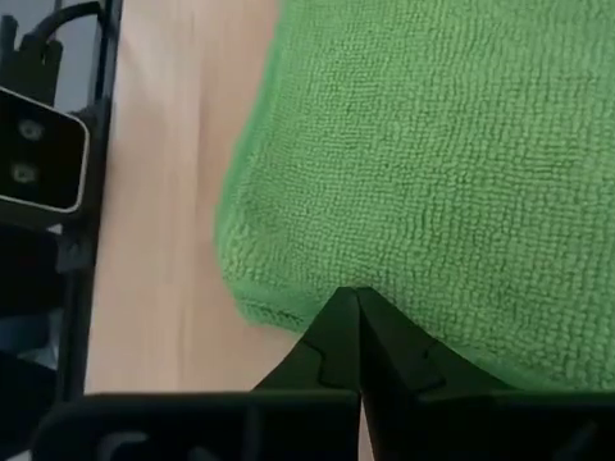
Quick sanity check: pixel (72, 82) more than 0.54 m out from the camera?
no

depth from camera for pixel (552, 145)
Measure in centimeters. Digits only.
9.4

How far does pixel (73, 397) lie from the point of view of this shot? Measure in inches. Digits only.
6.6

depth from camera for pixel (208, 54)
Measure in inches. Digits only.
6.8

